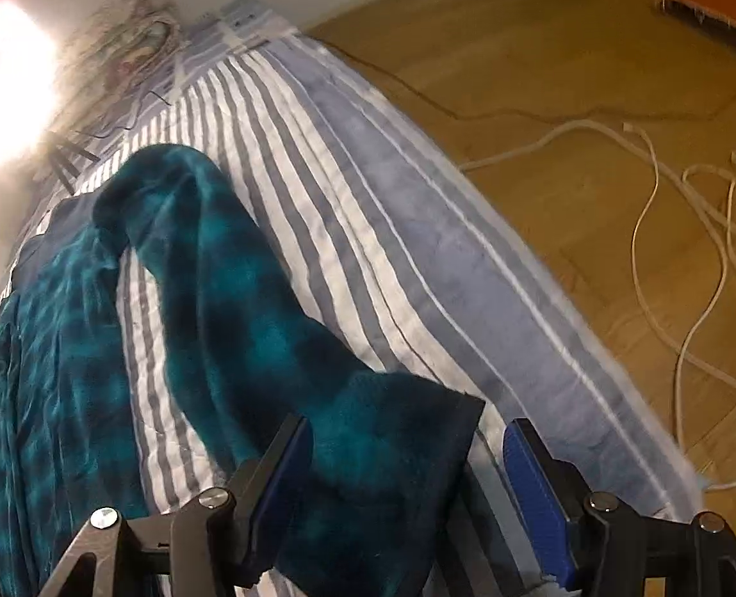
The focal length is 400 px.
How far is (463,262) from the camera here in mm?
217

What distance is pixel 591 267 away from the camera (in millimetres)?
556

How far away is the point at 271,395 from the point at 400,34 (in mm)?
1370

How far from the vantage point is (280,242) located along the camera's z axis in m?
0.283

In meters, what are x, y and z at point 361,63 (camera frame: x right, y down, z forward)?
(-0.034, -0.756, 1.109)

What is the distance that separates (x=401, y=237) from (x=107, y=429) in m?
0.262

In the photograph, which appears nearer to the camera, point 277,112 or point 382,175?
point 382,175

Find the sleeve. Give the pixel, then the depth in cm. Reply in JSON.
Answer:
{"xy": [248, 335], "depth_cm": 22.1}

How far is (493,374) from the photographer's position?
0.179 meters

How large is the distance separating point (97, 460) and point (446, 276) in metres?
0.285

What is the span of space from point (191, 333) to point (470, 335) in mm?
175

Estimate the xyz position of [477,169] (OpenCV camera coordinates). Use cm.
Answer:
(21.0, -25.4, 72.2)

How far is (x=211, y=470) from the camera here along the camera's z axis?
0.206m

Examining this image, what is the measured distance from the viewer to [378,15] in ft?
4.278

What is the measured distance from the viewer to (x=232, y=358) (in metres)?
0.217

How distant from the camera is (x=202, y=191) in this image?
0.299m

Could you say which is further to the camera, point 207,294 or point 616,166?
point 616,166

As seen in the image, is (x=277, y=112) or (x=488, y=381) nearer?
(x=488, y=381)
